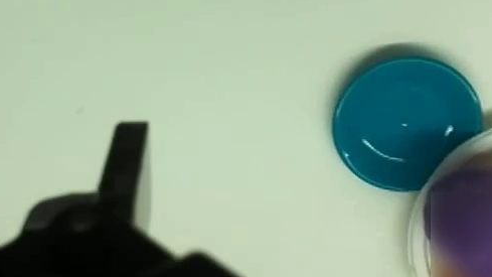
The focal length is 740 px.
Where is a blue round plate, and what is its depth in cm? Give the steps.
Position in the image: (406, 113)
Opposite edges: (350, 168), (454, 70)
Span in pixels = √((454 − 350)² + (168 − 70)²) = 143 px
Real span ≈ 9.7 cm
Distance = focal length × real span ÷ span in pixels = 740 × 9.7 ÷ 143 = 50.2 cm
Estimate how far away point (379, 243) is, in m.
0.537
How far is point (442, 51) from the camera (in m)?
0.501
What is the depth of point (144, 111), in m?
0.529
